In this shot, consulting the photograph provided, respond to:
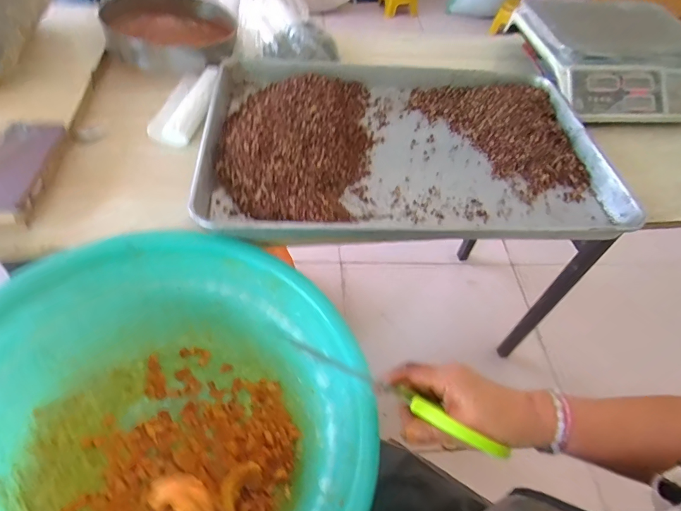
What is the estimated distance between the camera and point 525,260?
1.53 m

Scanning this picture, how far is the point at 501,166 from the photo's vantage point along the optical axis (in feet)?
2.29

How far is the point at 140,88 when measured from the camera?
2.319 feet

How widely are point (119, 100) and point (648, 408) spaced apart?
0.79m

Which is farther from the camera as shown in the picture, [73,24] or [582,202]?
[73,24]

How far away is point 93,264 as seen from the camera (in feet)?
1.63

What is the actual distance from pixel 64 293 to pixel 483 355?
1143 mm

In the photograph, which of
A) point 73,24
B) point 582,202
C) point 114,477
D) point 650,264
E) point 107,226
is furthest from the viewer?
point 650,264

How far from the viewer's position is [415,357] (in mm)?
1351

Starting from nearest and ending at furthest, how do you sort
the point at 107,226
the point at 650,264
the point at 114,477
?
the point at 114,477 < the point at 107,226 < the point at 650,264

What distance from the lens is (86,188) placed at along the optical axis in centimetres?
58.3

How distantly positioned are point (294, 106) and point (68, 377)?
486 millimetres

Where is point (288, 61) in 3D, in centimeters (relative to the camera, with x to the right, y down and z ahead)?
(-9.1, -33.5, 75.1)

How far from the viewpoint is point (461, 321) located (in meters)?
1.36

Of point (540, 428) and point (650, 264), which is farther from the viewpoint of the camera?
point (650, 264)

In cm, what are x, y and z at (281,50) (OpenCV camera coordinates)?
(-10.6, -36.5, 77.2)

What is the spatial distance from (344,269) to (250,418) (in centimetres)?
90.0

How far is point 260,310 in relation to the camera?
59.3 centimetres

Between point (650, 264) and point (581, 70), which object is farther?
point (650, 264)

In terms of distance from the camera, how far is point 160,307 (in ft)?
1.91

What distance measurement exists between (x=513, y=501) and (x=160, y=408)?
43.3 centimetres

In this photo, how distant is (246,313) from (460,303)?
94.1 cm

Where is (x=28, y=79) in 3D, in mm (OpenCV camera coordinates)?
(-469, -265, 654)
